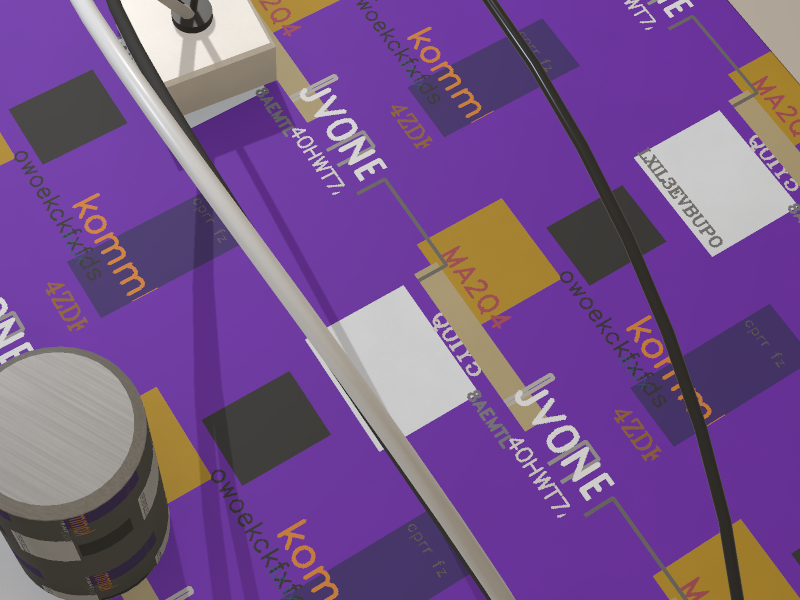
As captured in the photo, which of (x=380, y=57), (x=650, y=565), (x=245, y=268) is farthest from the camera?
(x=380, y=57)

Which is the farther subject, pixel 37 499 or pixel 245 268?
pixel 245 268

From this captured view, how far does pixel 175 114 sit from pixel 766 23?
47.56 inches

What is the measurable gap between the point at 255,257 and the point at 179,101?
33.1 centimetres

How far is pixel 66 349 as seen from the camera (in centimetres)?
56.9

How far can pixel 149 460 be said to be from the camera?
1.882 ft

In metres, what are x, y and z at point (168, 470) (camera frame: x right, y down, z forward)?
(-0.100, 0.074, 0.677)

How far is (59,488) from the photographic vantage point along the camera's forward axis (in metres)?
0.544

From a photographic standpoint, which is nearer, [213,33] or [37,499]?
[37,499]

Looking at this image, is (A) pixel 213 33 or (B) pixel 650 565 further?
(A) pixel 213 33

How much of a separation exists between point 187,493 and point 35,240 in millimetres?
143

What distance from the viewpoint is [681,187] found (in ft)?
2.469

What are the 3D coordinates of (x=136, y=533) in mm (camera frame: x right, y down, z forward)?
(-101, 90, 599)

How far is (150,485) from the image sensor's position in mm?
587

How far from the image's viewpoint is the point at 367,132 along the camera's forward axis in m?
0.755

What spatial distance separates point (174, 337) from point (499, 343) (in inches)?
5.80

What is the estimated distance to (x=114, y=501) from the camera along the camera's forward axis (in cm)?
55.4

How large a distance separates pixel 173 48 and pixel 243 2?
0.042 metres

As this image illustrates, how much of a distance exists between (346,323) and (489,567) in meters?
0.272

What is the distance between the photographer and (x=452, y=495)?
679mm

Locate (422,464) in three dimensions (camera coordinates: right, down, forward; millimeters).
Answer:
(6, 46, 437)

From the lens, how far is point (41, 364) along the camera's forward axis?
22.18 inches

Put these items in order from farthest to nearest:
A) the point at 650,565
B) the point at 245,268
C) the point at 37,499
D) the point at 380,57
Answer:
the point at 380,57
the point at 245,268
the point at 650,565
the point at 37,499
